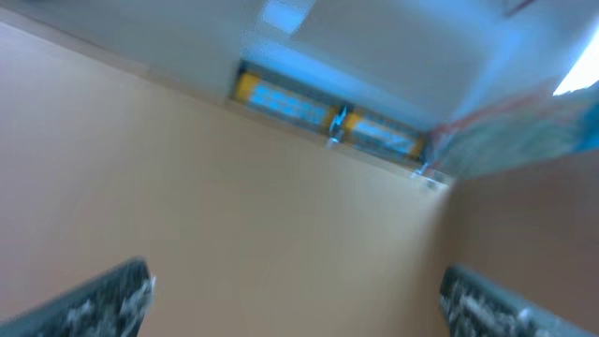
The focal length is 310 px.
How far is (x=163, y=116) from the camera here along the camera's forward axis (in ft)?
2.229

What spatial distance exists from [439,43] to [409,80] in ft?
1.296

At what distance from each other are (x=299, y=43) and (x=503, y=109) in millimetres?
1802

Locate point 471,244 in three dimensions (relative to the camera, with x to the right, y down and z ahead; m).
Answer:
(0.601, 0.265, 1.058)

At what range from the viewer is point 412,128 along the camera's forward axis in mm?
3141

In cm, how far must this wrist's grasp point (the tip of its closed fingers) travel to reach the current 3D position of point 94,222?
61.3

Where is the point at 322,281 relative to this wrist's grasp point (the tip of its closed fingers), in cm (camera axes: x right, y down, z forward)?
(5.8, 25.2, 67.9)

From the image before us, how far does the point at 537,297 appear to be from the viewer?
2.778ft

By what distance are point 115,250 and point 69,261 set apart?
0.234ft

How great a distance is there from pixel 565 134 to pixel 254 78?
8.111 feet

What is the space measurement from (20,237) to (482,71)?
292.5cm

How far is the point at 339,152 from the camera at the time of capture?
90.5 centimetres

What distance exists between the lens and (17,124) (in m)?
0.545

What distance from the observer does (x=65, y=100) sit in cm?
59.2

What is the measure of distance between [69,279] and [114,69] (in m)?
0.428

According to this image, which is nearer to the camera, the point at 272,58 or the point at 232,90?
the point at 272,58

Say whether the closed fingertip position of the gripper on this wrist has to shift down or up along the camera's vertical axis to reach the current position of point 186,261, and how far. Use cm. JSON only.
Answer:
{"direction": "down", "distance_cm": 15.8}

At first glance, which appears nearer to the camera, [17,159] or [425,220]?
[17,159]

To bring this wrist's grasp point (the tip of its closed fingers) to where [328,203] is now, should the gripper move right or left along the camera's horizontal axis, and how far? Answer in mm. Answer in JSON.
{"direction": "right", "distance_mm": 81}

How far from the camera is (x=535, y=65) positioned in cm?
236.2

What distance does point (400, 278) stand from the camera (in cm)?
90.1

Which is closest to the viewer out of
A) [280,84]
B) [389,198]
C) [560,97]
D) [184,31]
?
[389,198]

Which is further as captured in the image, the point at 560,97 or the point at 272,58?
the point at 272,58

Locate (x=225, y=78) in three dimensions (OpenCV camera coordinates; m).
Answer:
(-0.706, -0.859, 2.851)

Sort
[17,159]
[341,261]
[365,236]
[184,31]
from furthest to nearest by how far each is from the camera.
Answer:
[184,31]
[365,236]
[341,261]
[17,159]

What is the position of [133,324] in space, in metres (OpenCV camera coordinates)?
(-0.048, 0.045, 0.086)

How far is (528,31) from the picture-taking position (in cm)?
216.5
